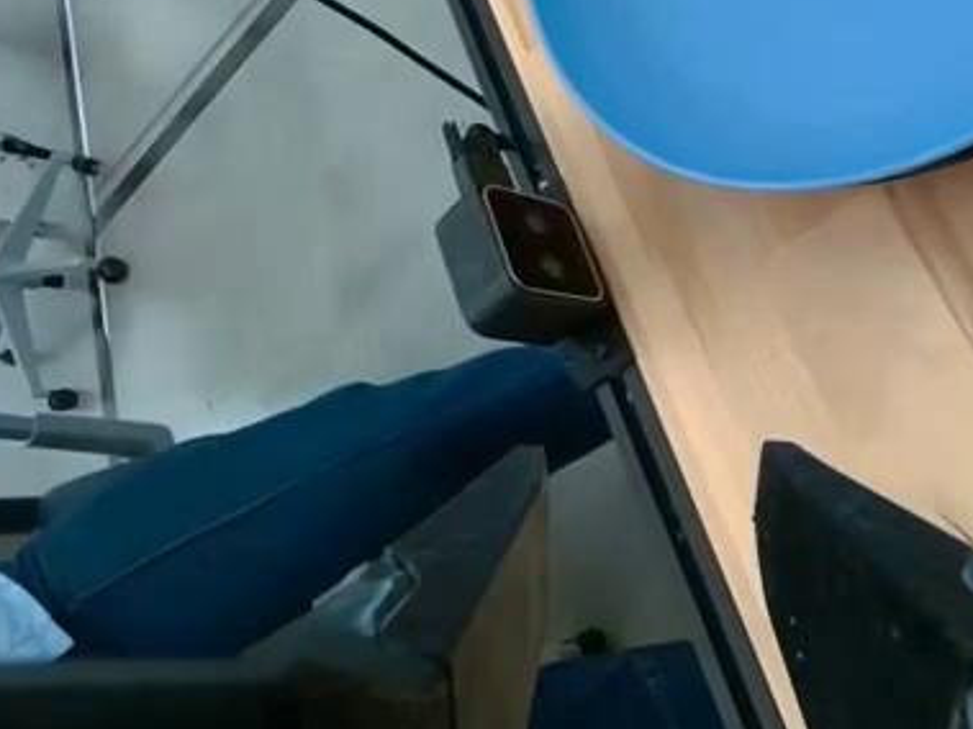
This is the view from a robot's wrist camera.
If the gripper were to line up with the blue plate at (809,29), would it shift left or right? I'd say right.
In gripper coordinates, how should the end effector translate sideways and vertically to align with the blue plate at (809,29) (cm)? You'd move 5.0 cm right and 5.4 cm up.
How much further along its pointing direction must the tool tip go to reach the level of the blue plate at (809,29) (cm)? Estimated 14.2 cm.
